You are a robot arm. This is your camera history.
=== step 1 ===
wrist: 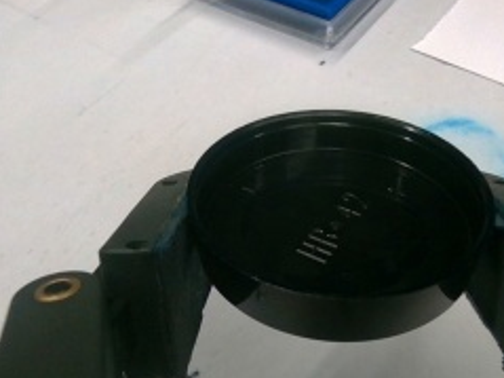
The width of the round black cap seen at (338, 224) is 5.4 centimetres.
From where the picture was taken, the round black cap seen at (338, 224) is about 9.2 centimetres away.
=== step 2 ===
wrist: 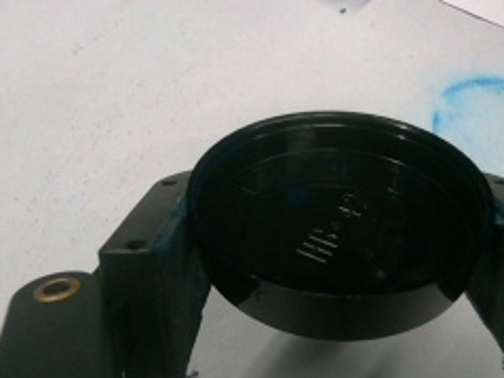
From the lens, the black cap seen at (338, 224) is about 9.4 centimetres away.
